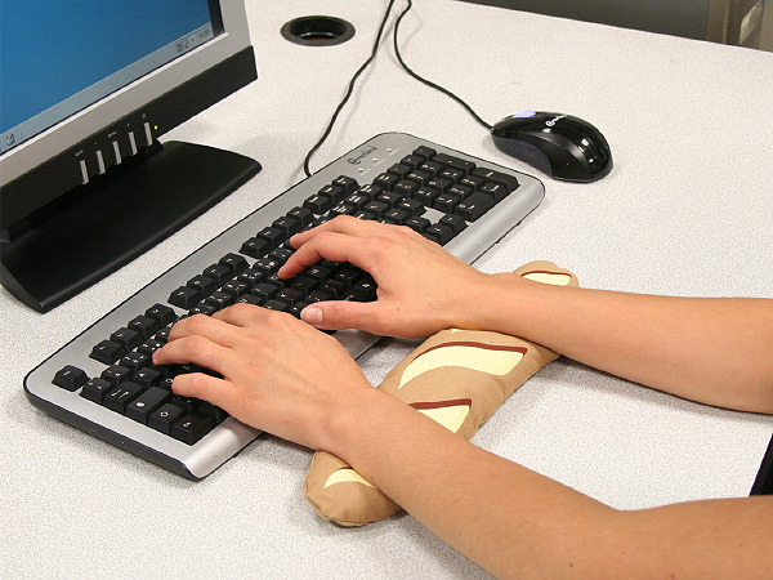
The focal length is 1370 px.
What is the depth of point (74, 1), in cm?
99.3
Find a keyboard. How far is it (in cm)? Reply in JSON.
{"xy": [245, 272], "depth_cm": 98.9}
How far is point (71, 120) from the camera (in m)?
1.005
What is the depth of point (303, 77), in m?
1.329
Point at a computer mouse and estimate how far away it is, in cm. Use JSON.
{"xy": [555, 145], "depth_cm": 113.3}
